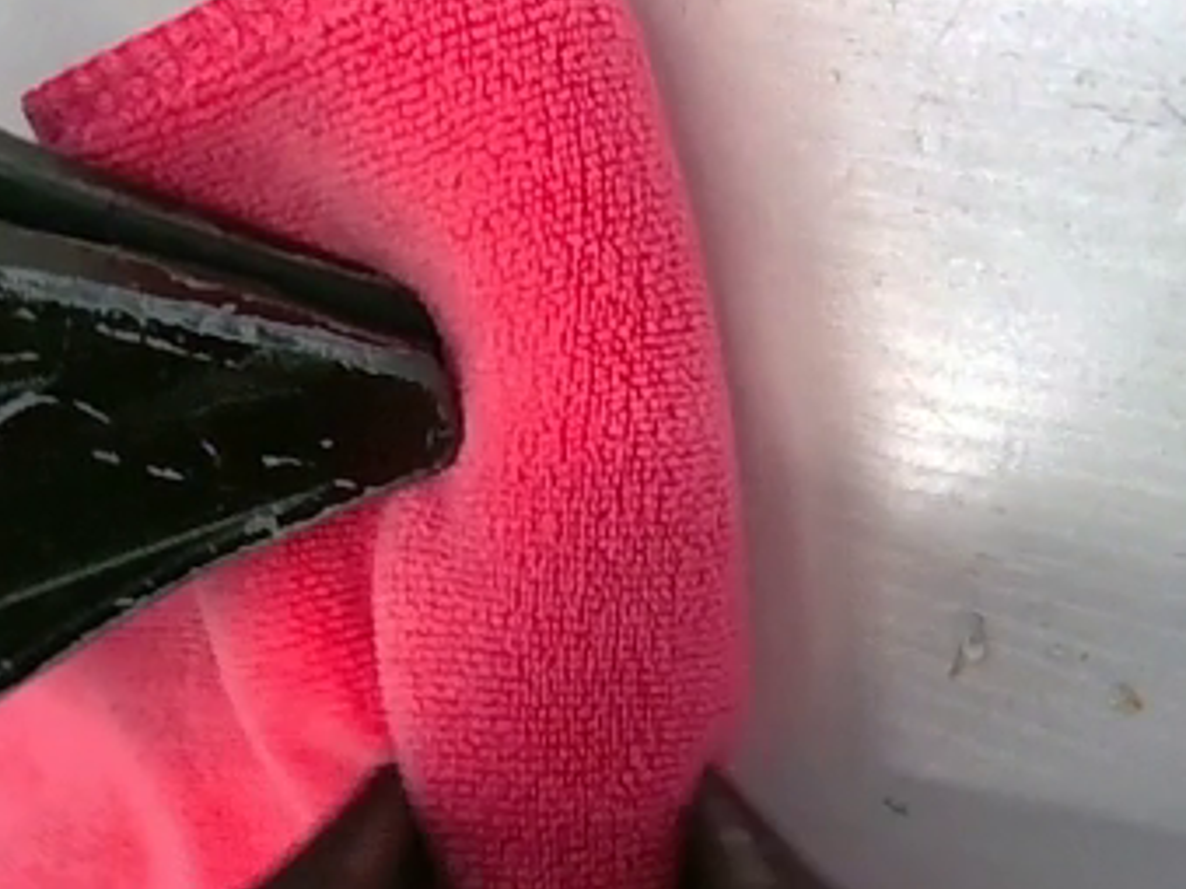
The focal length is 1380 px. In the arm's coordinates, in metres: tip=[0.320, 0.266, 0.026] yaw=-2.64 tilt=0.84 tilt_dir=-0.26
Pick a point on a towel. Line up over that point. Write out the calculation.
Towel: pixel (418, 99)
Where the gripper would land: (639, 750)
Gap right in the picture ~ -0.004 m
Gap up in the picture ~ 0.070 m
Picture right, in the arm's axes = (cos(yaw), sin(yaw)) = (cos(-2.64), sin(-2.64)) = (-0.877, -0.481)
Picture up, in the arm's axes = (-sin(yaw), cos(yaw)) = (0.481, -0.877)
Move = gap right * picture right + gap up * picture up = -0.004 * (-0.877, -0.481) + 0.070 * (0.481, -0.877) = (0.037, -0.059) m
Goal = tip + move = (0.320, 0.266) + (0.037, -0.059) = (0.357, 0.207) m
Length of the move = sqrt(0.037**2 + (-0.059)**2) = 0.070 m
Lined up before the move (within 0.02 m)? 0.070 >= 0.02, so no
